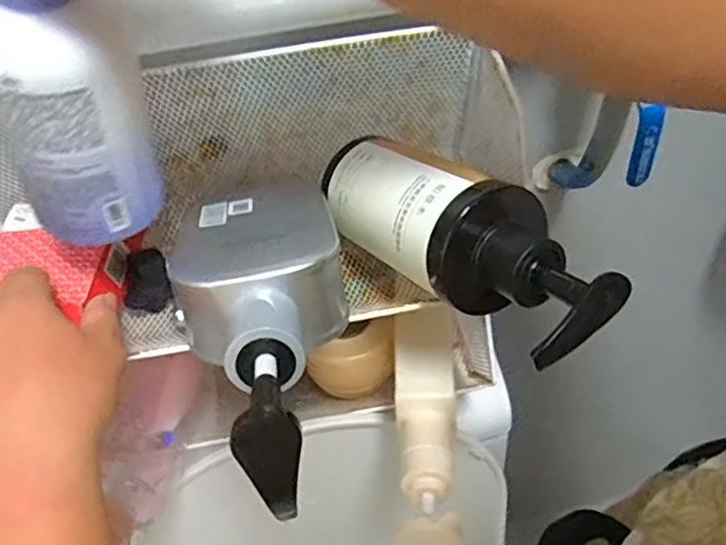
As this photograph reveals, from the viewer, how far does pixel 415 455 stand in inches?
16.27

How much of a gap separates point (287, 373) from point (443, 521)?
15.8cm

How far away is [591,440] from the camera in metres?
1.036

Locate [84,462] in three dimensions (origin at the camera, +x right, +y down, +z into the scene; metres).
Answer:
(-0.113, 0.077, 0.258)

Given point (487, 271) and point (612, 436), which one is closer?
point (487, 271)

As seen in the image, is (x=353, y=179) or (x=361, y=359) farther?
(x=361, y=359)

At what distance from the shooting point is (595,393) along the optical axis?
1.003m

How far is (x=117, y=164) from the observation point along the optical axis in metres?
0.300

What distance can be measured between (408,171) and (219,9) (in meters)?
0.139

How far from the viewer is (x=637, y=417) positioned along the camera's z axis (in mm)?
998

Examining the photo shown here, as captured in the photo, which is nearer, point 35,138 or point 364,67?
point 35,138

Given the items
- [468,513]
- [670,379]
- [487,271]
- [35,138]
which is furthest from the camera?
[670,379]

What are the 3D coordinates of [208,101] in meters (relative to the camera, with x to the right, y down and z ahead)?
(-0.096, -0.107, 0.395)

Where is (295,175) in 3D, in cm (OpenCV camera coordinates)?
(-4.9, -7.1, 46.4)

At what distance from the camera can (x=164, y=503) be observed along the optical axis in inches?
17.85

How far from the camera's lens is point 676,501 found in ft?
0.958

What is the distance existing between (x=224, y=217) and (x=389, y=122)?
0.139 meters

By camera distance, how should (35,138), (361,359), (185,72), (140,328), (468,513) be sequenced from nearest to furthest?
(35,138) → (185,72) → (140,328) → (361,359) → (468,513)

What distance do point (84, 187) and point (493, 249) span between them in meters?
0.199

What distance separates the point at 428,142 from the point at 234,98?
0.145 meters

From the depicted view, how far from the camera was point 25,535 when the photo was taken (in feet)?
0.773

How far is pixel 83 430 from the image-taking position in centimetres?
26.5

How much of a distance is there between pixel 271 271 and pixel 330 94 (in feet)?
0.507
